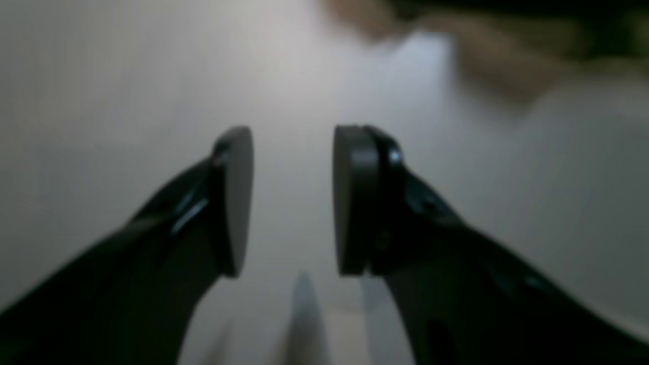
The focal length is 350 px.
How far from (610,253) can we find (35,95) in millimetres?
302

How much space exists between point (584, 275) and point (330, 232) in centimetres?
10.0

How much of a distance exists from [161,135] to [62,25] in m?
0.114

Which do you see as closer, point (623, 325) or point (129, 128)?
point (623, 325)

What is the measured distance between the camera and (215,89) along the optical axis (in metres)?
0.181

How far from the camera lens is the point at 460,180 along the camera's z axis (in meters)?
0.153

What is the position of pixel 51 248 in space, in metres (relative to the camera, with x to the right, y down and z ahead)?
(-0.143, 0.035, 0.172)

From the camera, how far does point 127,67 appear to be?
19.3 cm

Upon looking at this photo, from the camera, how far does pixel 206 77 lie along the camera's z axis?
184 millimetres

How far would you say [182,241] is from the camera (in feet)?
0.248

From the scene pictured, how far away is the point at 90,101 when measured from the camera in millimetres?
191

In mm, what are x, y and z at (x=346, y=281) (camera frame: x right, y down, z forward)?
(9, 42, 149)

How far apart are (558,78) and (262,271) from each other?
0.158m

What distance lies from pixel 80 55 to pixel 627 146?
0.284 m

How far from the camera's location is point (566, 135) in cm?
15.3

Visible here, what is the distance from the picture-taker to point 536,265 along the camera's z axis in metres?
0.140

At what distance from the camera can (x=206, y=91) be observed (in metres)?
0.182

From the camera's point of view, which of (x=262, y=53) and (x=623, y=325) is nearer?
(x=623, y=325)

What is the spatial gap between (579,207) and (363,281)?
0.092 m

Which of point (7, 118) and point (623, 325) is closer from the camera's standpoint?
point (623, 325)

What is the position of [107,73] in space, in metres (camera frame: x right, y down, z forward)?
(-0.126, -0.063, 0.194)
